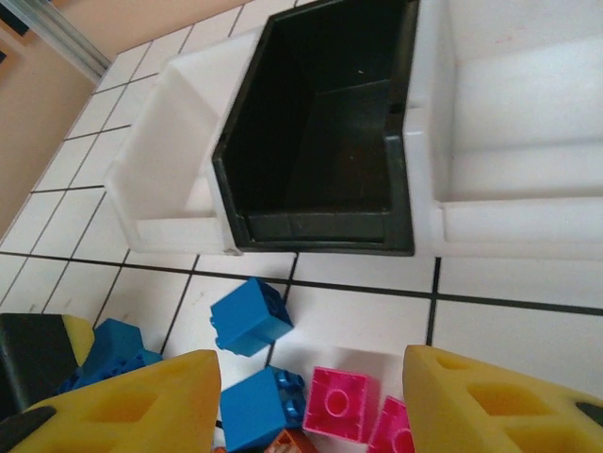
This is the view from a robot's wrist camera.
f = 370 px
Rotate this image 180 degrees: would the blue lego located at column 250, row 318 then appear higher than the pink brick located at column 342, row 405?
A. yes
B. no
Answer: B
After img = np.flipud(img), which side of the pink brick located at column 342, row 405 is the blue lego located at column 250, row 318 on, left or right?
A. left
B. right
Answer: A
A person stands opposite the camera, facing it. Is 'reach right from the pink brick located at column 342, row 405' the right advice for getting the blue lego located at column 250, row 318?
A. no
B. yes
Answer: B
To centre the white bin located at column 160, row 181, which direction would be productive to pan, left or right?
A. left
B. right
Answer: A
